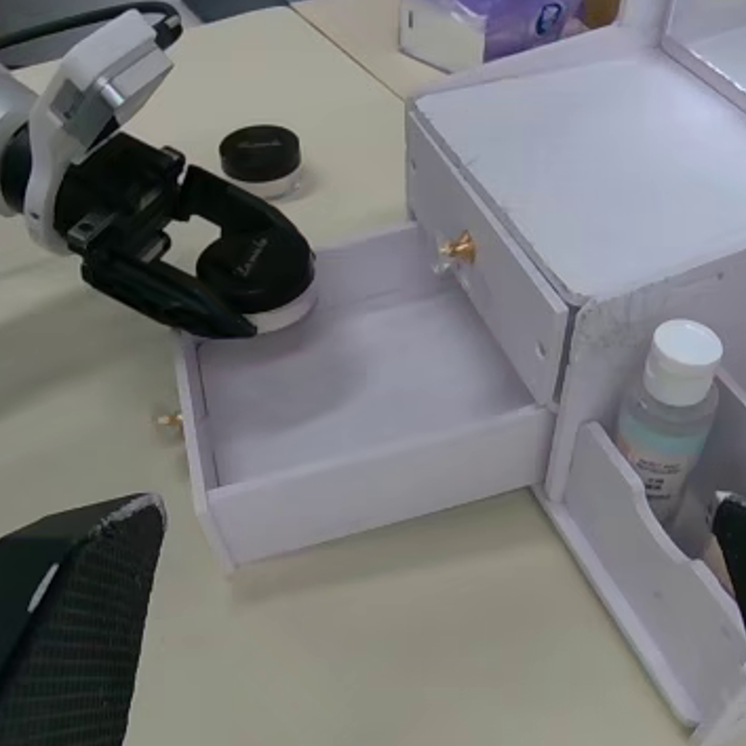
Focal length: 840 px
Sliding the gold knob straight sideways in the image until it meets the white cap at (688, 348), which direction would it travel: right or left?
[A] right [B] left

[A]

Which direction, left or right, would a camera pan that heads toward the white cap at (688, 348)?
[A] right [B] left

[A]

